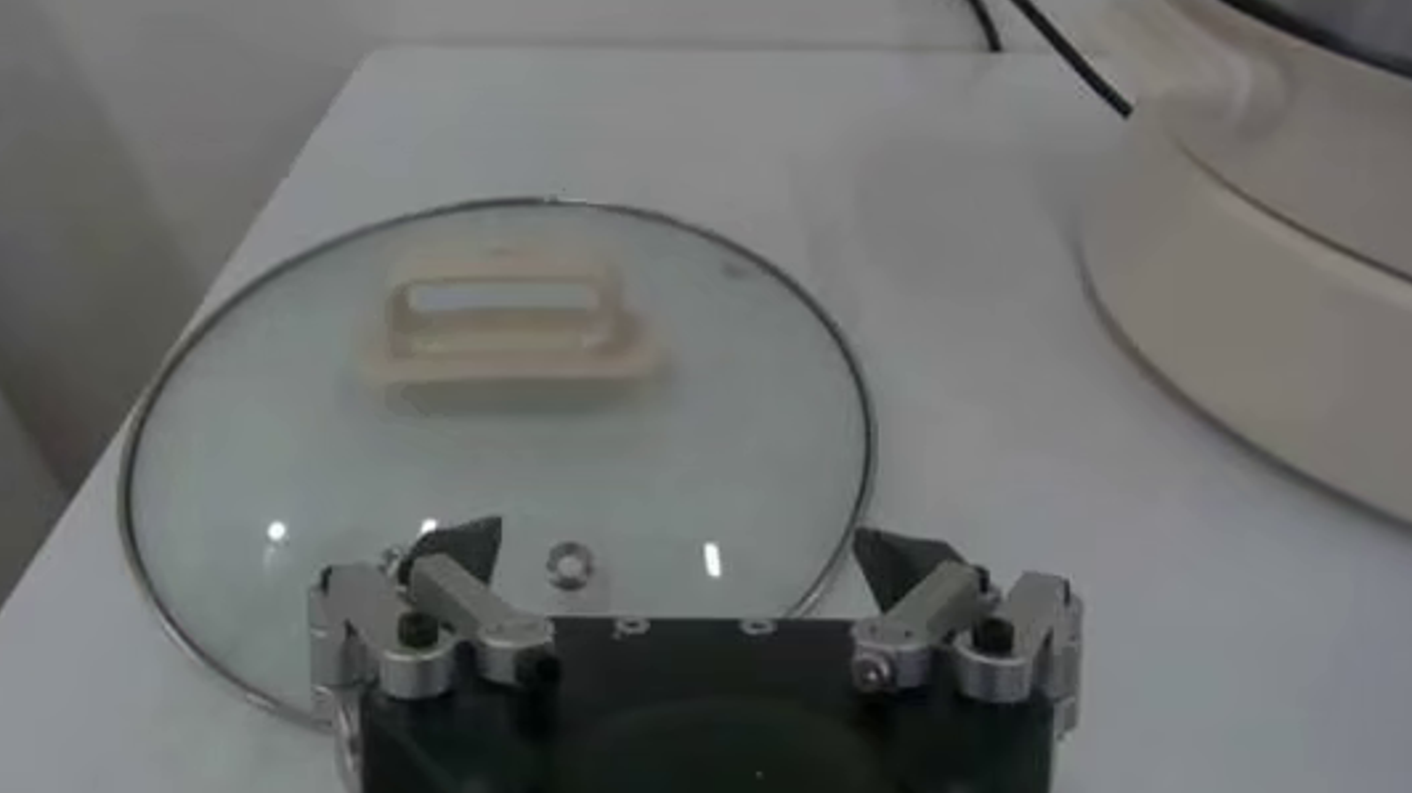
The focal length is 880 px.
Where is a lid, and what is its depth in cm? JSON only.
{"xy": [537, 362], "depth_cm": 32.0}
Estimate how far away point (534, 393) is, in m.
0.346
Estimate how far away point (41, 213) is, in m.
0.712
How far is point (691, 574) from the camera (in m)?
0.286
